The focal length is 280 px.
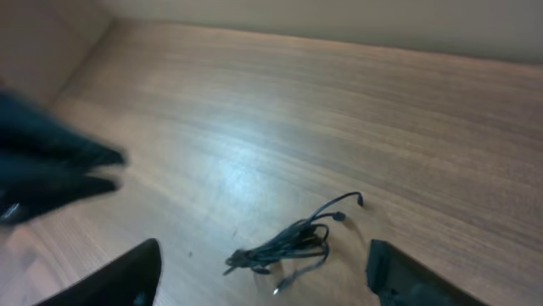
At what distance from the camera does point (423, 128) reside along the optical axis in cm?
38.1

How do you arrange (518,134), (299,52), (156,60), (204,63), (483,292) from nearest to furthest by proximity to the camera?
(483,292)
(518,134)
(299,52)
(204,63)
(156,60)

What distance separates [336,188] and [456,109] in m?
0.20

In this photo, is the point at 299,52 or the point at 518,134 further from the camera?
the point at 299,52

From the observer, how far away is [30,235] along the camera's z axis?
58.9 cm

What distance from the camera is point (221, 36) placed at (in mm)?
619

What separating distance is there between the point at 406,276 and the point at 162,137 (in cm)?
55.3

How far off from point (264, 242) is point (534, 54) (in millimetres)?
446

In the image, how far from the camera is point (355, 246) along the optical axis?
0.35 m

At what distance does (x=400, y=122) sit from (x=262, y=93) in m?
0.24

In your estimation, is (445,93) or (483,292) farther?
(445,93)

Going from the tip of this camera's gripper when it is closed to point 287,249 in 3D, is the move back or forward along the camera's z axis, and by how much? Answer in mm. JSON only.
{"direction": "forward", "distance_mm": 281}

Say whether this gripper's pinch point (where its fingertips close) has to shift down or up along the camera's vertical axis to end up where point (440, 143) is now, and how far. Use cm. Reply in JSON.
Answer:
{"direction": "up", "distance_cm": 4.7}

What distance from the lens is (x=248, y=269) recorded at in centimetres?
39.1

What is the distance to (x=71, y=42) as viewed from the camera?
77.5 centimetres

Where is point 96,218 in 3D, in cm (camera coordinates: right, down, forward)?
(-33.9, 13.1, 53.7)

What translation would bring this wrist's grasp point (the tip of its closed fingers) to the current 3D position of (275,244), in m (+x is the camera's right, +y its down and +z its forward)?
(0.009, 0.092, 0.284)

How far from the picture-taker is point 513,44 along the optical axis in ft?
1.20

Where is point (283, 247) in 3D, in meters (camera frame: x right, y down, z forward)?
(0.021, 0.130, 0.376)

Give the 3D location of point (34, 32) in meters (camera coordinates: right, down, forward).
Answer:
(-0.607, -0.310, 0.707)

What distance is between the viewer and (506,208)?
1.025 ft

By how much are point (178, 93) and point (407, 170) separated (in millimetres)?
471

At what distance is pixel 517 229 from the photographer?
302 mm

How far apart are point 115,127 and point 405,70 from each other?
1.981 feet

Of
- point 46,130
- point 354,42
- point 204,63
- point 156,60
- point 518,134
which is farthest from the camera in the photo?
point 156,60

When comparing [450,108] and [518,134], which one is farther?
[450,108]

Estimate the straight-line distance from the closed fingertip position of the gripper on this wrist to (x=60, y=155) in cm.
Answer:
16.7
